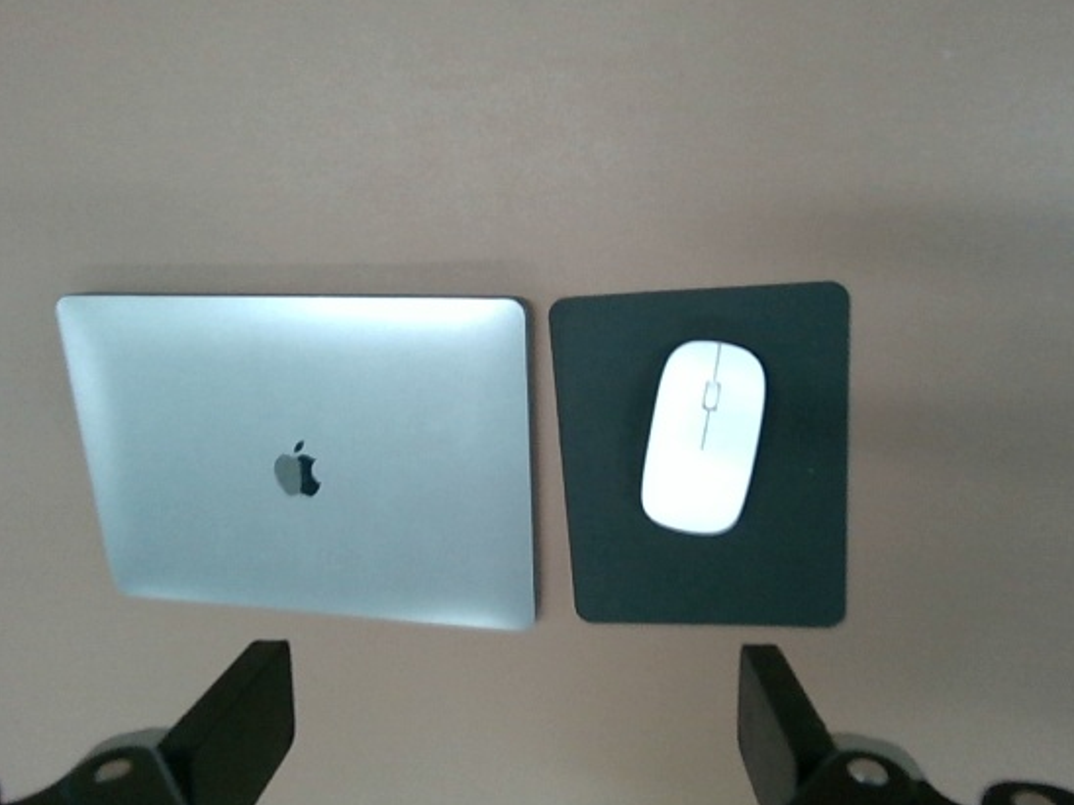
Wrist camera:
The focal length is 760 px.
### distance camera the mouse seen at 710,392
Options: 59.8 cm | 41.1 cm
41.1 cm

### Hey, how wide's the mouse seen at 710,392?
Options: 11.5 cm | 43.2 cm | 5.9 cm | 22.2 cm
5.9 cm

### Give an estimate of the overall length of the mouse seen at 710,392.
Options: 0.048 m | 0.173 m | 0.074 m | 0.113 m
0.113 m

